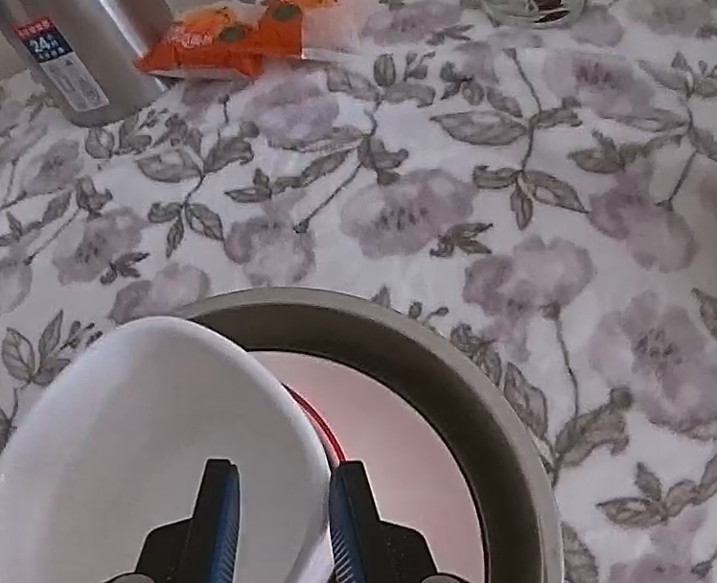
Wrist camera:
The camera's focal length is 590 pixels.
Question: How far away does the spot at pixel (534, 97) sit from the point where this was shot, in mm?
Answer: I'd estimate 359 mm.

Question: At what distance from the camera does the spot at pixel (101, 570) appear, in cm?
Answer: I'd estimate 15.8 cm.

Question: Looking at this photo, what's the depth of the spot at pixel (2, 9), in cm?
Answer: The spot at pixel (2, 9) sits about 34.7 cm away.

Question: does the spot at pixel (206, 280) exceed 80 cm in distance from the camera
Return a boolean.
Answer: false

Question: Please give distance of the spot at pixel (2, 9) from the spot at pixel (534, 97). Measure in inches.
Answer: Just about 15.2 in.

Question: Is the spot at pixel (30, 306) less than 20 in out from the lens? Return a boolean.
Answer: true

